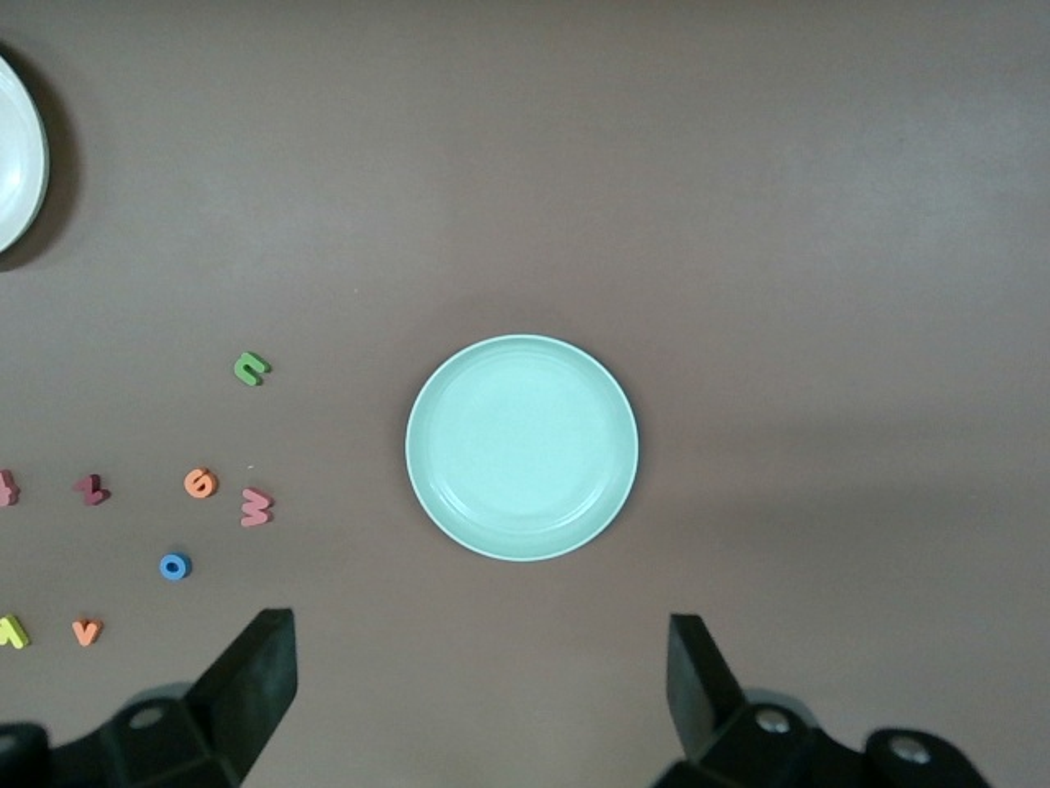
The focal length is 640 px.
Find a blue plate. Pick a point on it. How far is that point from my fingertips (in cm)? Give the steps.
Where the fingertips would meet: pixel (487, 627), depth ≈ 16.4 cm
Blue plate: pixel (522, 430), depth ≈ 56.1 cm
Forward = object depth - fingertip depth = 56.1 - 16.4 = 39.7 cm
Right of the fingertips ≈ 0.5 cm
Down from the fingertips ≈ -3.0 cm
Distance = sqrt(forward^2 + right^2 + down^2) = sqrt(39.7^2 + 0.5^2 + (-3.0)^2) = 39.8 cm
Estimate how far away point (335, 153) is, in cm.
53.4
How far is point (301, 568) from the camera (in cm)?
59.6
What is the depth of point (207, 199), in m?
0.544
